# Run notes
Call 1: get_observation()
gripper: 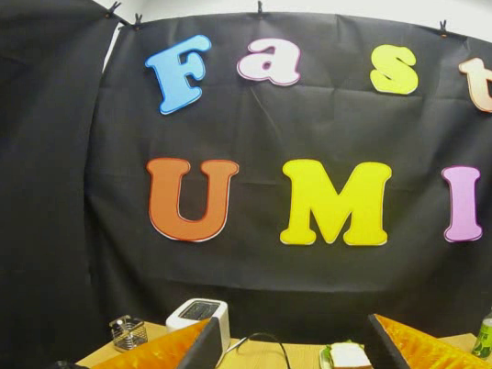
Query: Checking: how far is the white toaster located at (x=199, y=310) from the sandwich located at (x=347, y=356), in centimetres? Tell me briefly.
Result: Somewhere around 40.4 centimeters.
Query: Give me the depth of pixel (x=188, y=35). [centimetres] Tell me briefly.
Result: That's 102.8 centimeters.
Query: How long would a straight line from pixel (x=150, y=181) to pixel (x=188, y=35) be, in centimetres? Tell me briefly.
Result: I'd say 66.6 centimeters.
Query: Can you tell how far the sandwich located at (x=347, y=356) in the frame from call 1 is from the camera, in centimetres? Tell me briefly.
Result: The sandwich located at (x=347, y=356) in the frame from call 1 sits about 59.6 centimeters away.
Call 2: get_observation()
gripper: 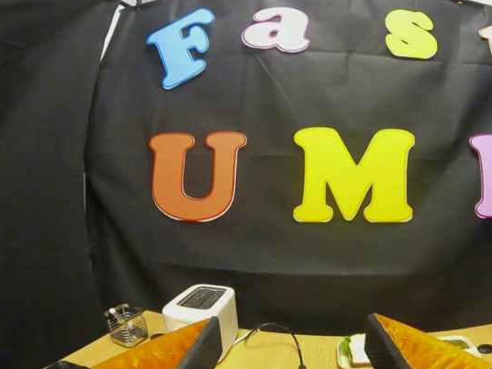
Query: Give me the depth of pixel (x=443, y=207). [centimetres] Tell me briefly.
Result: Depth: 67.6 centimeters.
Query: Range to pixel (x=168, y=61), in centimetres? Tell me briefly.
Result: It's 91.0 centimeters away.
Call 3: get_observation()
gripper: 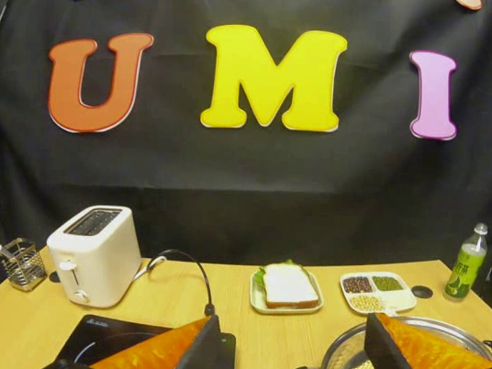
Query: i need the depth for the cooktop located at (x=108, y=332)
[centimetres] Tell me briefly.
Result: Roughly 37.2 centimeters from the viewpoint.
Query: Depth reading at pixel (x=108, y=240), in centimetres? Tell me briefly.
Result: Its depth is about 49.6 centimeters.
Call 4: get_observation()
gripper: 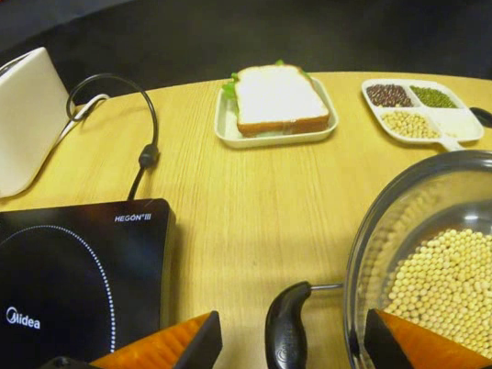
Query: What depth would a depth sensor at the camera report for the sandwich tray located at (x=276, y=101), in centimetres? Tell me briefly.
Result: 32.3 centimeters or so.
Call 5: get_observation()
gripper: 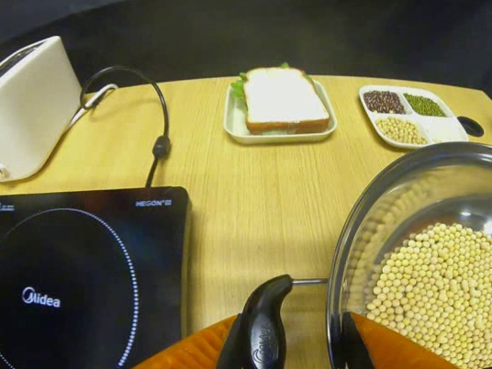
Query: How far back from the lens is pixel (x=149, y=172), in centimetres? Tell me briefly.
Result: The camera is 33.2 centimeters from pixel (x=149, y=172).
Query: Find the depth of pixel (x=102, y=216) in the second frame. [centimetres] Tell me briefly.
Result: Somewhere near 91.1 centimeters.
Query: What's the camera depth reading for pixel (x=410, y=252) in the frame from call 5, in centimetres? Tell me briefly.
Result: Around 20.3 centimeters.
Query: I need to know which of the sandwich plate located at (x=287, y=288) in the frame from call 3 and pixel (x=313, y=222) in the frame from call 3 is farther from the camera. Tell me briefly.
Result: Pixel (x=313, y=222) in the frame from call 3 sits farther back.
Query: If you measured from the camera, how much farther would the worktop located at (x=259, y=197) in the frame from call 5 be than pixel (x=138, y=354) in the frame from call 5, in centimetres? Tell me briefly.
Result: Roughly 13.9 centimeters.
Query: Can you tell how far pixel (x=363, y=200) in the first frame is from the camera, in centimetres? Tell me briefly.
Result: Roughly 84.3 centimeters from the viewpoint.
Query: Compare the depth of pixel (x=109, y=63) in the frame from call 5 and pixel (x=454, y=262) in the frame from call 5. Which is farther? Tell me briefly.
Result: Pixel (x=109, y=63) in the frame from call 5 lies farther out.
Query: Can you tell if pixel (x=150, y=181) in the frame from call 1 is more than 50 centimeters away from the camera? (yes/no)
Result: yes
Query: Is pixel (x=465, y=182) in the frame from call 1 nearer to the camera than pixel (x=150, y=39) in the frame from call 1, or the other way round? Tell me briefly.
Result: Pixel (x=465, y=182) in the frame from call 1 is closer.
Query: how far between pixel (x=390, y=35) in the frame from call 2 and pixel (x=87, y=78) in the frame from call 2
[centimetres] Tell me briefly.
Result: ~103.1 centimeters
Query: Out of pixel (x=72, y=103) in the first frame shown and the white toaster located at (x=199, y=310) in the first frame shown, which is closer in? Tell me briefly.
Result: The white toaster located at (x=199, y=310) in the first frame shown.
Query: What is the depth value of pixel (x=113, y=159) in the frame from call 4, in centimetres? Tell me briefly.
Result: 34.3 centimeters or so.
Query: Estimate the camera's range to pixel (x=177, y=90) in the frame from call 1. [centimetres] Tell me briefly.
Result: Approximately 98.1 centimeters.
